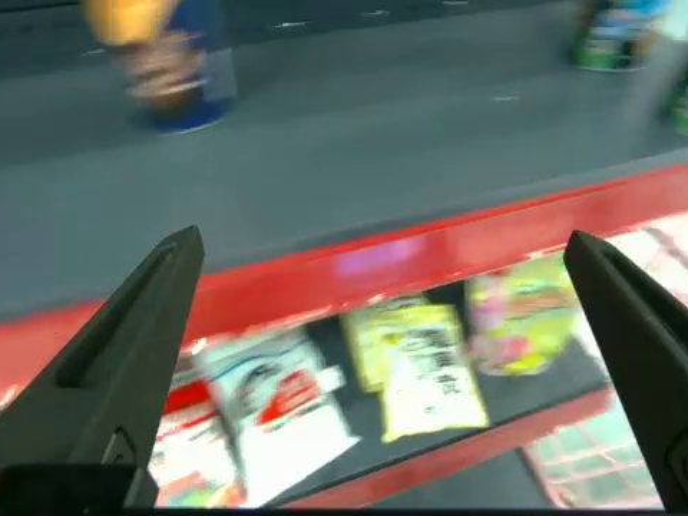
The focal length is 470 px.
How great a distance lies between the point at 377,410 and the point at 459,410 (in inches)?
4.17

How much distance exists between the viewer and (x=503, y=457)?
0.951m

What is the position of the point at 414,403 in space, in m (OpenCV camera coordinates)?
(0.092, 0.188, 0.604)

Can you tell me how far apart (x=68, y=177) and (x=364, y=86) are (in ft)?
0.769

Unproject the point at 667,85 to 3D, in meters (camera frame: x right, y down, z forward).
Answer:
(0.266, -0.142, 0.382)

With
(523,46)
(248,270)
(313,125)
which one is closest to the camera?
(248,270)

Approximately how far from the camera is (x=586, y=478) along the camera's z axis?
37.53 inches

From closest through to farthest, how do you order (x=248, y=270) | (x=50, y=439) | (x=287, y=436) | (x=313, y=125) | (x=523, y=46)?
(x=50, y=439) → (x=248, y=270) → (x=313, y=125) → (x=523, y=46) → (x=287, y=436)

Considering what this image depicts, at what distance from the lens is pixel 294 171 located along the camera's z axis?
31.1 cm

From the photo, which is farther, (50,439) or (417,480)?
(417,480)

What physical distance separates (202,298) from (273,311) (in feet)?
0.125

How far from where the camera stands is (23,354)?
0.237 meters

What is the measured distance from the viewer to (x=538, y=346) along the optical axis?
24.35 inches

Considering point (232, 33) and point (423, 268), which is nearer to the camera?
point (423, 268)

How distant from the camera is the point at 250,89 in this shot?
0.397m

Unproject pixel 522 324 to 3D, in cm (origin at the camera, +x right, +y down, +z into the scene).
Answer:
(22.8, 8.5, 59.6)

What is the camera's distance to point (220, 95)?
0.355 meters

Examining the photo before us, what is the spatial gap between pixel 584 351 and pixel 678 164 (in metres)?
0.438

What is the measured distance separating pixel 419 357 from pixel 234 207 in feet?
1.420

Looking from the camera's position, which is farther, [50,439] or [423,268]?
[423,268]

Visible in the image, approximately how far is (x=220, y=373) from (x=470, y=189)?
0.438 m

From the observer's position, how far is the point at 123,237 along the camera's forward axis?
0.885 feet

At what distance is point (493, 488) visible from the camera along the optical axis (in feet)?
3.010
